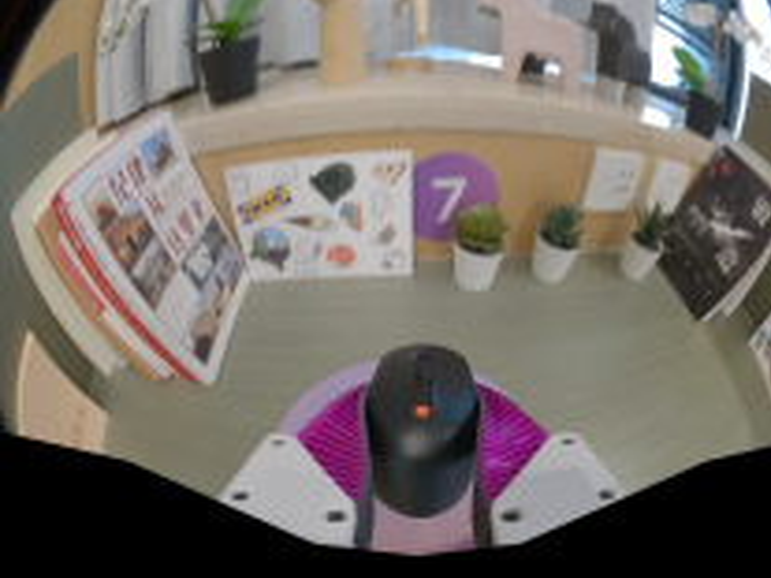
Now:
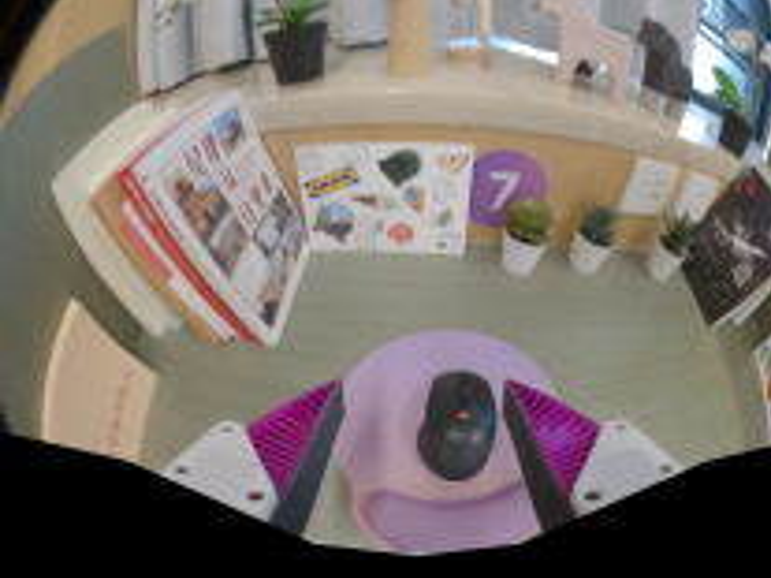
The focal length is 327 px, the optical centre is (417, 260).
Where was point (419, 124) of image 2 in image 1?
[349, 133]
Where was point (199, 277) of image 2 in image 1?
[126, 309]
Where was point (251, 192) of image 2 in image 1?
[180, 218]
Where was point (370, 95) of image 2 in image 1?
[295, 104]
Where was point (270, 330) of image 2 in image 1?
[205, 366]
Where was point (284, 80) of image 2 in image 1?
[217, 100]
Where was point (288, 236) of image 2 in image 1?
[223, 266]
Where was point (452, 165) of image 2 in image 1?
[389, 175]
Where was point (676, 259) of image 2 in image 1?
[652, 254]
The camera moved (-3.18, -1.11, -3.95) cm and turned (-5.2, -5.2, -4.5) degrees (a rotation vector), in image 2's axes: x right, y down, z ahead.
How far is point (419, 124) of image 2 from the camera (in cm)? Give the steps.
Match in image 1: (349, 133)
Lens distortion: too large to triangulate
Estimated depth ≈ 34.0 cm
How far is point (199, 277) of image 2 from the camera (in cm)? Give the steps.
Match in image 1: (126, 309)
Lens distortion: too large to triangulate
Estimated depth ≈ 25.7 cm
